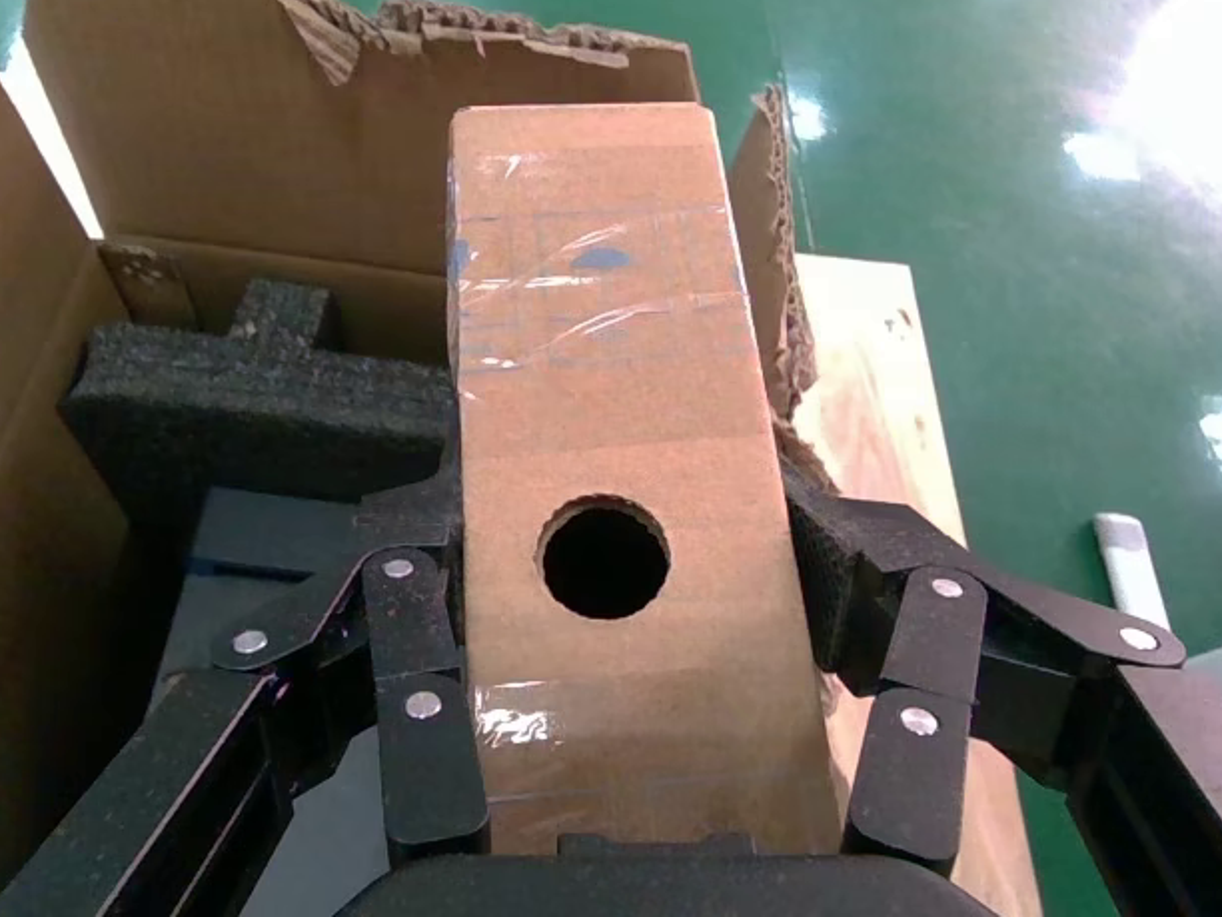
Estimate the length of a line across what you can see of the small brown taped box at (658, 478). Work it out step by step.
Actual size ≈ 4.8 cm
Endpoints: (464, 505), (777, 462)
Size in the image = √((777 - 464)² + (505 - 462)²) = 316 px
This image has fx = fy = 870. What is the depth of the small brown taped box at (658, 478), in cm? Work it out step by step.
Distance from the camera = focal length · actual size / size in the image = 870 · 4.8 / 316 = 13.2 cm
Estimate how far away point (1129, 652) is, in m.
0.098
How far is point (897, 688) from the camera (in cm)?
9.2
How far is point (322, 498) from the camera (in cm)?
45.2
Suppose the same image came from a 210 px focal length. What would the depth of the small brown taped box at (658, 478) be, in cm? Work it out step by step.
Distance from the camera = focal length · actual size / size in the image = 210 · 4.8 / 316 = 3.2 cm
